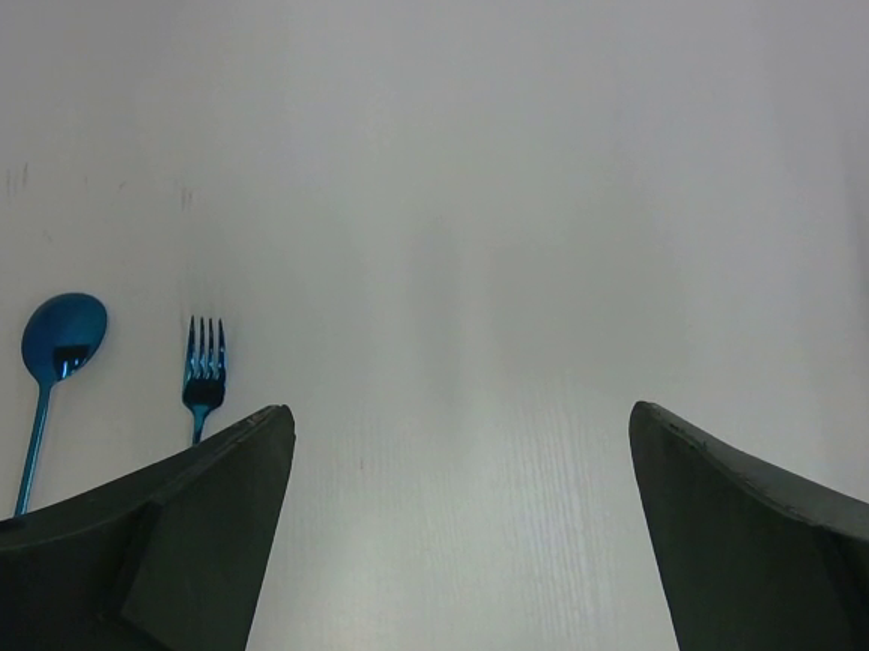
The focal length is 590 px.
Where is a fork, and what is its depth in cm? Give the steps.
Location: (205, 369)
Opposite edges: (183, 379), (224, 383)
Apparent size = √((224 - 183)² + (383 - 379)²) = 41 px
Physical size ≈ 2.3 cm
Depth = focal length · physical size / apparent size = 590 · 2.3 / 41 = 33.1 cm
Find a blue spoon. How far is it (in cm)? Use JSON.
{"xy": [65, 328], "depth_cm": 33.5}
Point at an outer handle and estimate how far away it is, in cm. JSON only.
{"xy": [45, 388], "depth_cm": 32.9}
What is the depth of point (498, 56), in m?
0.423
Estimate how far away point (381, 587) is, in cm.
36.0
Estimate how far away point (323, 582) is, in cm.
35.3
